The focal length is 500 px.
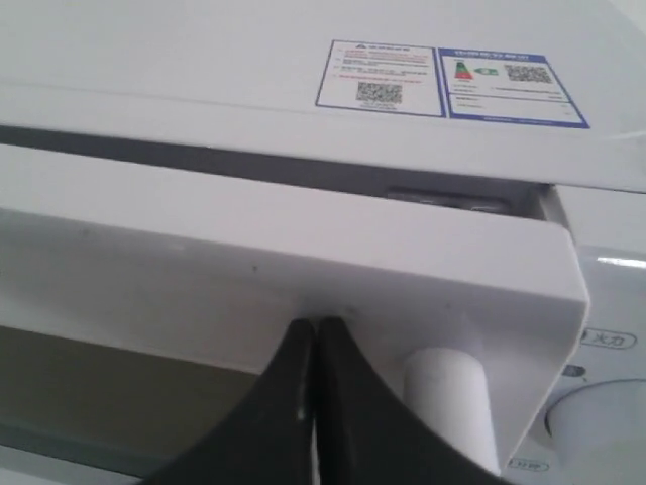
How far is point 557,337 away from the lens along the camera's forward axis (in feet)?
0.362

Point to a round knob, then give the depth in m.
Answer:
(606, 425), 0.147 m

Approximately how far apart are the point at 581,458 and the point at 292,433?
13.0cm

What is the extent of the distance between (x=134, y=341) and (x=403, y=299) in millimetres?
77

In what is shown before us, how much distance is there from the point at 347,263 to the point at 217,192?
40mm

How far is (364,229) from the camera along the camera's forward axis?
117 mm

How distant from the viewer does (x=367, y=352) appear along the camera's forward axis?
122 mm

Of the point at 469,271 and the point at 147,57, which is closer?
the point at 469,271

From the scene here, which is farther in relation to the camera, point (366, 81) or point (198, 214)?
point (366, 81)

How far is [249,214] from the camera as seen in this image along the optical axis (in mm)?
120

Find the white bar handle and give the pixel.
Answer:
(449, 405)

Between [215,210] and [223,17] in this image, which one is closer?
[215,210]

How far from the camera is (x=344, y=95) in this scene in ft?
0.596

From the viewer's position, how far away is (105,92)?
177 mm

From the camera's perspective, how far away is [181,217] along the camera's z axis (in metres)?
0.119

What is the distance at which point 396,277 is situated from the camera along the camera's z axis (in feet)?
0.356

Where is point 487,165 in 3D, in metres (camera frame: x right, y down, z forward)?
(0.049, -0.017, 0.148)

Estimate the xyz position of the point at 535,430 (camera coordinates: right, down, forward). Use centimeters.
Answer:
(7.2, 7.0, 16.9)

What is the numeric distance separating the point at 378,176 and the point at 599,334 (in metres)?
0.075
